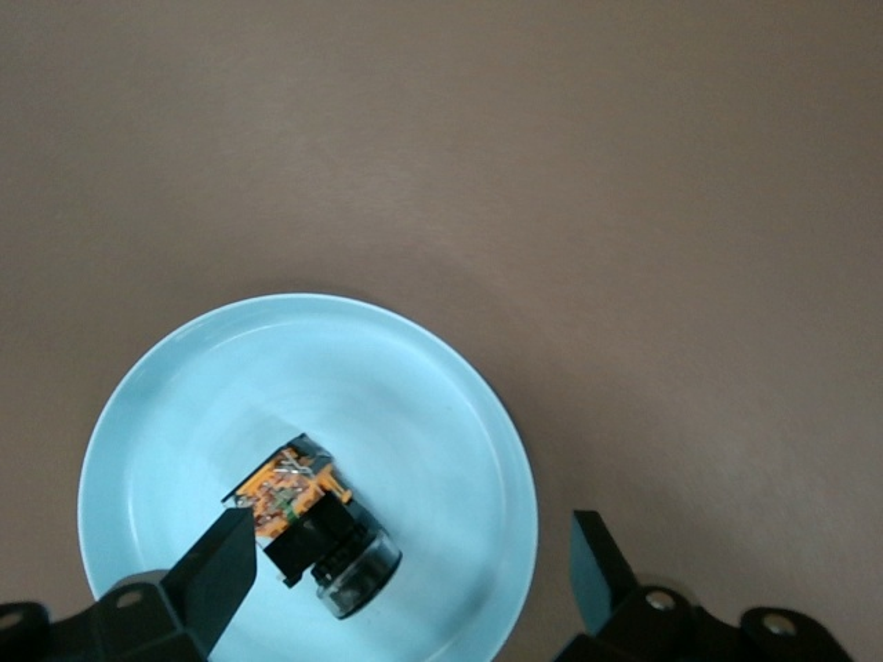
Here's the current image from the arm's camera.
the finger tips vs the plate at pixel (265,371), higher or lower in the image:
Lower.
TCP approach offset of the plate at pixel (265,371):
6.9 cm.
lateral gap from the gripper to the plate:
6.7 cm to the left.
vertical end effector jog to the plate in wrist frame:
4.1 cm up.
